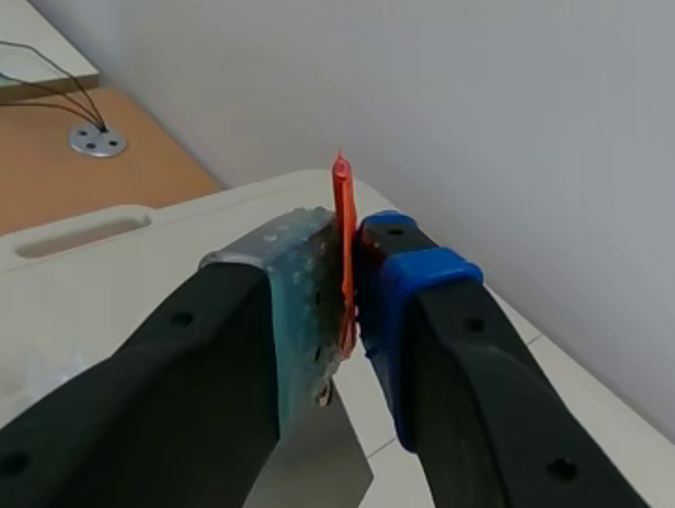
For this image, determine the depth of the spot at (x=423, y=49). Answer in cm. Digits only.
72.1

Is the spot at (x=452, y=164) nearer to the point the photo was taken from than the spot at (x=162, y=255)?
No.

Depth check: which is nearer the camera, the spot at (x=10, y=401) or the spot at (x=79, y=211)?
spot at (x=10, y=401)

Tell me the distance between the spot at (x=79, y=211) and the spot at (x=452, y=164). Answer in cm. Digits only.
47.2

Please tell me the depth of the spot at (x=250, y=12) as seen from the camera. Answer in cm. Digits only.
88.2

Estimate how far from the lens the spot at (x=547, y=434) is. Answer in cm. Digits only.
6.9

